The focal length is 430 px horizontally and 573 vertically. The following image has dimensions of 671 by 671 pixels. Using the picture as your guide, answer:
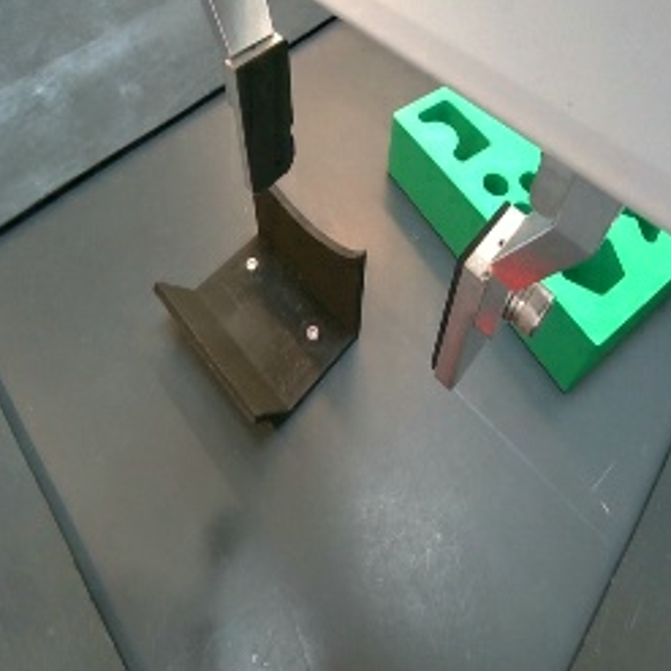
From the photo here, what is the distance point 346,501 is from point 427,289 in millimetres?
157

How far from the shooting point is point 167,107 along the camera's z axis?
449 millimetres

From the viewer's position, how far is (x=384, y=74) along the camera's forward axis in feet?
1.659

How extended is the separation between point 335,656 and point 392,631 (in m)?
0.036

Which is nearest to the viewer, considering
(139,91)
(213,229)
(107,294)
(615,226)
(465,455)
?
(465,455)

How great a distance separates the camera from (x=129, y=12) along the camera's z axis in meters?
0.431

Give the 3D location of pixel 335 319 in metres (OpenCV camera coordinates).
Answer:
(0.000, -0.010, 0.342)

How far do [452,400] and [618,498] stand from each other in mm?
120

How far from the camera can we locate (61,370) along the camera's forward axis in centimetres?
32.6

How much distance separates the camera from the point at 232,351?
31.5 centimetres

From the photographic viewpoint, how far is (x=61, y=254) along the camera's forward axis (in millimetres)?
376

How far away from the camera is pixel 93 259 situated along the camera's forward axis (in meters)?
0.374

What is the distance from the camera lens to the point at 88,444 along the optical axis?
0.300 metres

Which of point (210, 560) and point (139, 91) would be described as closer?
point (210, 560)

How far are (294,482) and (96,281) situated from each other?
0.224m

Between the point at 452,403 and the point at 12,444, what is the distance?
31.2 centimetres

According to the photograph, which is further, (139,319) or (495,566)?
(139,319)

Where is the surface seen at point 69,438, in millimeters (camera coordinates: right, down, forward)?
(-192, 56, 302)

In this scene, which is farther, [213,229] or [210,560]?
[213,229]

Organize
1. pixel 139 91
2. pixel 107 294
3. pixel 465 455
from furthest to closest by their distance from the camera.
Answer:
pixel 139 91
pixel 107 294
pixel 465 455

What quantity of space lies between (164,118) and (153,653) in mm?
382

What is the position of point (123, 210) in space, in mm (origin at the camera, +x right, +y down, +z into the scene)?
(-203, -90, 401)

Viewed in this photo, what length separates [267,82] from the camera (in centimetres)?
15.5
